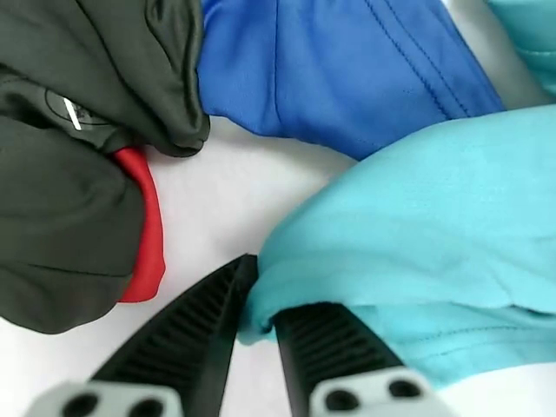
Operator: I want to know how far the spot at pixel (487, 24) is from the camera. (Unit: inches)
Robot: 6.3 inches
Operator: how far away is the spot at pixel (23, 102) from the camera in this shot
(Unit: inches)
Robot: 6.0 inches
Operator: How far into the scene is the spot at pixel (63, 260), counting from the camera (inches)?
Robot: 6.3 inches
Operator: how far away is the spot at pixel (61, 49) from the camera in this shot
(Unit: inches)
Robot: 5.7 inches
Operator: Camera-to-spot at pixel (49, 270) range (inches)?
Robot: 6.3 inches
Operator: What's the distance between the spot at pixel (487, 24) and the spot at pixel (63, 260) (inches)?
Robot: 7.8 inches
